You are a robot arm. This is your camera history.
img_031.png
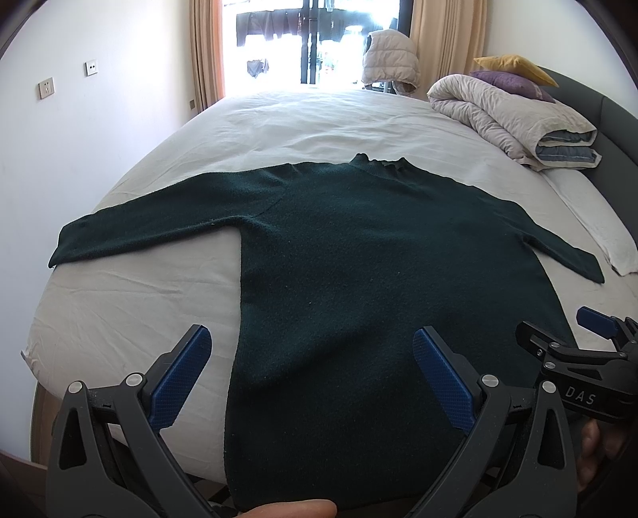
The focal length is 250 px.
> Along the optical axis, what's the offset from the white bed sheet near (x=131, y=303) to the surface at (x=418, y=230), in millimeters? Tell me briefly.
98 mm more distance.
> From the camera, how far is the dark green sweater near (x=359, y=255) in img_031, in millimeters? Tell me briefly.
Roughly 309 mm from the viewpoint.
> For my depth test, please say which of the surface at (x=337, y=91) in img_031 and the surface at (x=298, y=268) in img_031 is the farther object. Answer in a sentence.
That's the surface at (x=337, y=91) in img_031.
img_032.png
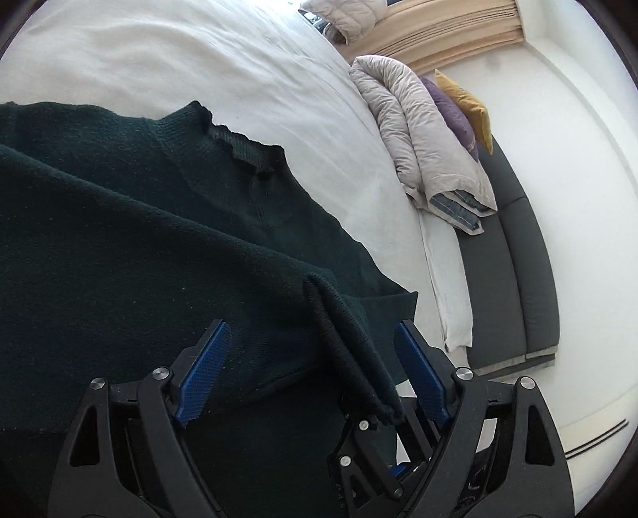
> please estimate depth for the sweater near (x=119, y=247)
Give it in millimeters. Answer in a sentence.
I'd estimate 93 mm.
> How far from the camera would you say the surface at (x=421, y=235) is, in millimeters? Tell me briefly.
Close to 888 mm.
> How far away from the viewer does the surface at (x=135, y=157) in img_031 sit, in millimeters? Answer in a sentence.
I'd say 1082 mm.
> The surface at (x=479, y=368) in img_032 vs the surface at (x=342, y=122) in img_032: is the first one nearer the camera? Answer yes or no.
No.
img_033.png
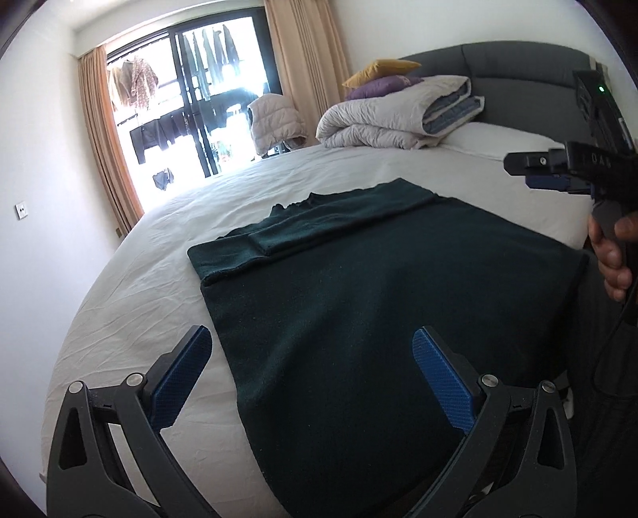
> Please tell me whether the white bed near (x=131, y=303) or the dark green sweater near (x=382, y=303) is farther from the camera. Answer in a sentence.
The more distant is the white bed.
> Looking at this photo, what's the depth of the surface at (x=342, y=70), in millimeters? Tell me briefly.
About 2104 mm.
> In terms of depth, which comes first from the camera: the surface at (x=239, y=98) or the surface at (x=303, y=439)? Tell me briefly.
Should be the surface at (x=303, y=439).
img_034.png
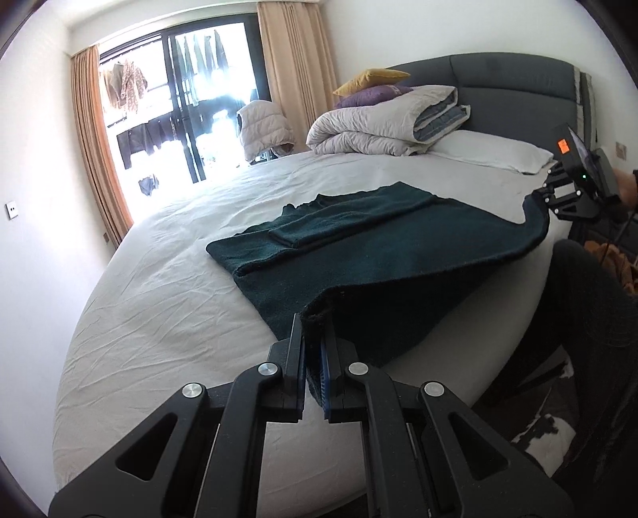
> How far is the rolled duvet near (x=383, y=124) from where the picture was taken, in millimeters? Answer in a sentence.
It's about 1090 mm away.
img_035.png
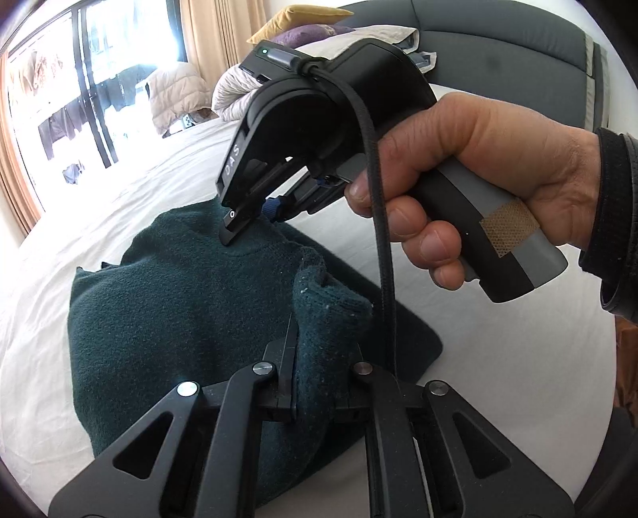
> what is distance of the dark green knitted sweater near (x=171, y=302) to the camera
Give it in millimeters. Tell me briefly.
Somewhere near 146 mm.
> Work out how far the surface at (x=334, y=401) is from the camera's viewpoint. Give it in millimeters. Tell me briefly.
67 mm or so.
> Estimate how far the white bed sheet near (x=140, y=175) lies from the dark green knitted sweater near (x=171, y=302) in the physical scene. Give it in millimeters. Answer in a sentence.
It comes to 716 mm.
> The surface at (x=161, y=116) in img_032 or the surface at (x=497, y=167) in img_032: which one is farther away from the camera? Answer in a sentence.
The surface at (x=497, y=167) in img_032 sits farther back.
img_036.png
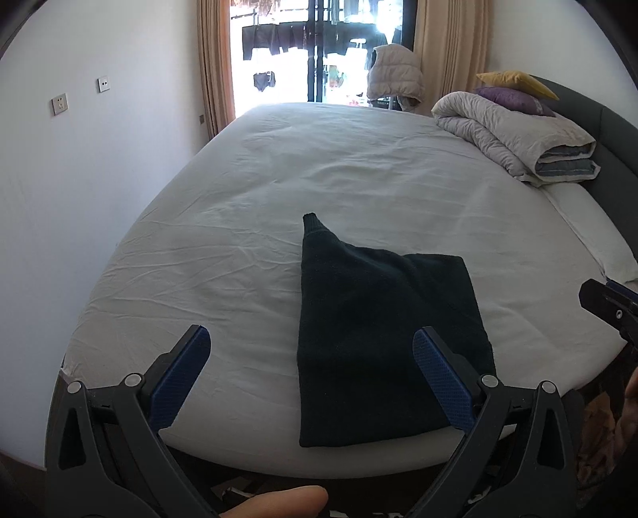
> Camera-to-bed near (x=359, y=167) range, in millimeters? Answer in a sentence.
Its depth is about 627 mm.
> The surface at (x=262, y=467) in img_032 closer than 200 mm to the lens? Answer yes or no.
Yes.
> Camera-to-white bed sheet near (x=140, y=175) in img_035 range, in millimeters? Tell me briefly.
Roughly 609 mm from the viewpoint.
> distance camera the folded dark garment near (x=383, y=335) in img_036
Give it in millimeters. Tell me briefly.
Looks like 274 mm.
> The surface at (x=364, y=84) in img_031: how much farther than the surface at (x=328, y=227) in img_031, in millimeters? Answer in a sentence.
The surface at (x=364, y=84) in img_031 is farther by 1419 mm.
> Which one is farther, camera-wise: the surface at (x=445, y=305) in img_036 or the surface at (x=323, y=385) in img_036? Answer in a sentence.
The surface at (x=445, y=305) in img_036 lies farther out.
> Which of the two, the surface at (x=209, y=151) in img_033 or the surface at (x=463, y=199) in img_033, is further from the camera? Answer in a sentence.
The surface at (x=209, y=151) in img_033 is the more distant one.
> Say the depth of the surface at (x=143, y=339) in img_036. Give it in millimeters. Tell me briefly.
Somewhere near 281 mm.
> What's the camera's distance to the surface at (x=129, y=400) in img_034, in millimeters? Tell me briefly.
Somewhere near 180 mm.
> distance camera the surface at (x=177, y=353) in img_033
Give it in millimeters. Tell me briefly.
Depth: 82 mm.
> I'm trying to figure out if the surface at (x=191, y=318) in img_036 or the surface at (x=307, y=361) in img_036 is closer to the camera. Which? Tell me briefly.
The surface at (x=307, y=361) in img_036, I think.
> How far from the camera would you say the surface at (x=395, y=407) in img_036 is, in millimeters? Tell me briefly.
Somewhere near 232 mm.
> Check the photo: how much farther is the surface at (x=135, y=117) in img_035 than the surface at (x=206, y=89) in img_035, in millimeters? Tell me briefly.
Something like 468 mm.
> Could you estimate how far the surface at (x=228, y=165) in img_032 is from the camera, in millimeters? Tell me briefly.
Looks like 167 mm.
